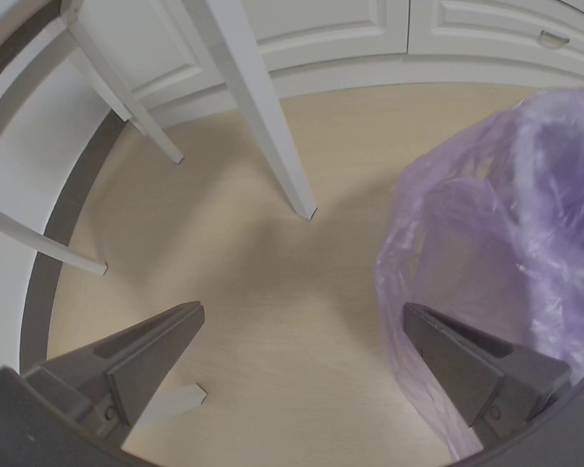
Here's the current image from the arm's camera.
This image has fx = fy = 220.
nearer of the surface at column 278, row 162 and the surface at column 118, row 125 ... surface at column 278, row 162
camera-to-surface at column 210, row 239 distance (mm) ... 373
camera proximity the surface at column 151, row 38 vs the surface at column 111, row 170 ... surface at column 151, row 38
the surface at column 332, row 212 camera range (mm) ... 333
